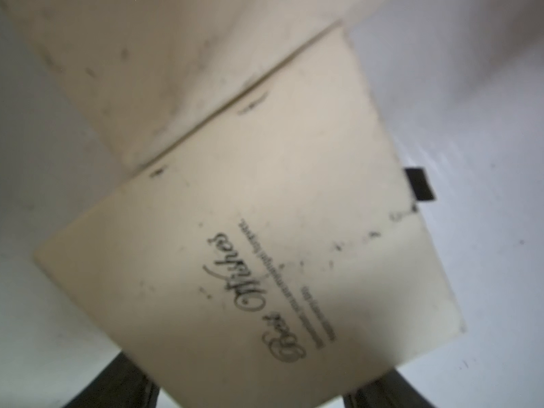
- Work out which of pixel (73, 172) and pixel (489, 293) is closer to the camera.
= pixel (73, 172)
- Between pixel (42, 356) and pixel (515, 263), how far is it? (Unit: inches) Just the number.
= 8.1
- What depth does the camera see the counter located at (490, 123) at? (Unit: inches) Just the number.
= 3.4
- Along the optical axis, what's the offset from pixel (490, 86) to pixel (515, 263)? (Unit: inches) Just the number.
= 0.9
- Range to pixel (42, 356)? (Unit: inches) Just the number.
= 3.5
